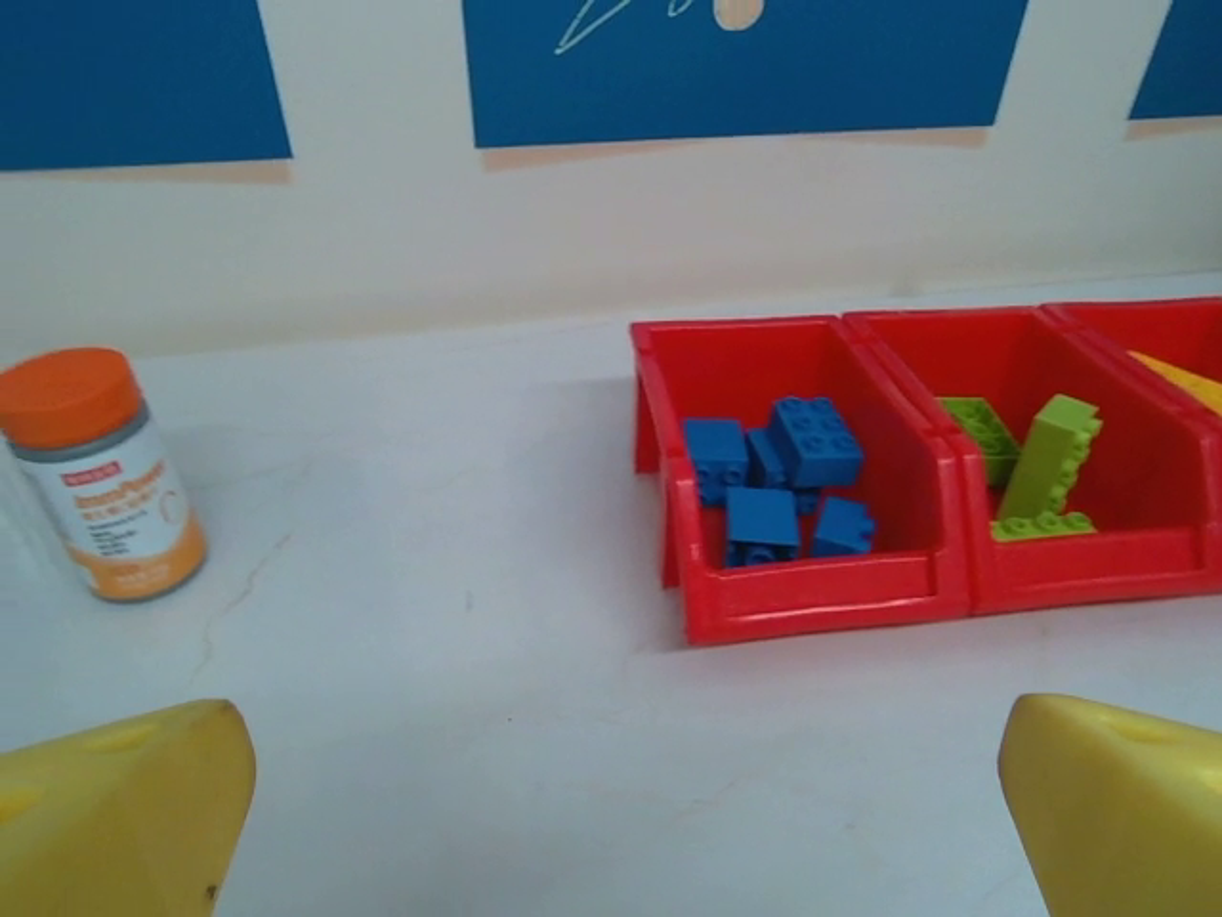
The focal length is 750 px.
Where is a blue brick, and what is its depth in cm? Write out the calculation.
Location: (808, 430)
Opposite edges: (781, 456), (848, 428)
Span in the image = sqrt((848 - 781)**2 + (456 - 428)**2) = 73 px
Actual span ~ 3.8 cm
Distance = focal length * actual span / span in the image = 750 * 3.8 / 73 = 39.0 cm
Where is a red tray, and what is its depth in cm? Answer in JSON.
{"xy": [697, 367], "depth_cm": 41.5}
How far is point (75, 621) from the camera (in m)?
0.342
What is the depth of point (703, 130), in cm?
56.6
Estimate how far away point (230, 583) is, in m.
0.362
